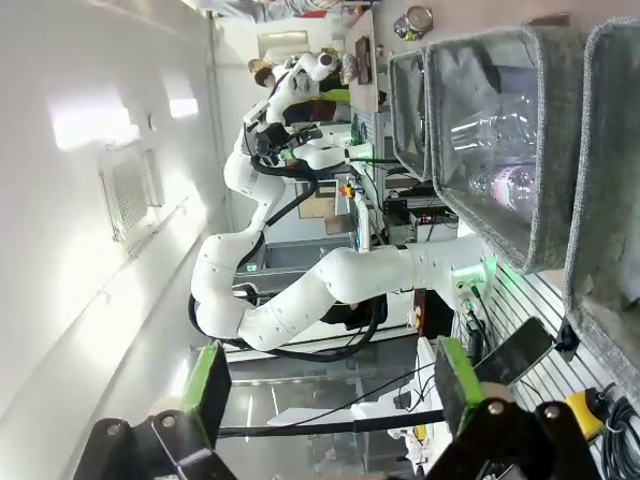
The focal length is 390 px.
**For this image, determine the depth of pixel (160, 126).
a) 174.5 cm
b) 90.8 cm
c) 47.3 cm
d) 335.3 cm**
d

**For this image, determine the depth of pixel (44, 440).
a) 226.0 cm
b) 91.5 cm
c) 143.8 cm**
c

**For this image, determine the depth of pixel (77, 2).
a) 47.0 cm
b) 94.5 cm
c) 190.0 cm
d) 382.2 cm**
c

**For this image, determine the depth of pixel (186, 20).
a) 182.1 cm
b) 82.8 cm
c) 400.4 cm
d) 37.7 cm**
c

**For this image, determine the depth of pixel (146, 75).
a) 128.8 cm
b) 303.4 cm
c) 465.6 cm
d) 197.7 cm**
b

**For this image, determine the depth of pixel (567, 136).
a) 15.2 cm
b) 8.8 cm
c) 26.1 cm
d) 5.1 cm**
c

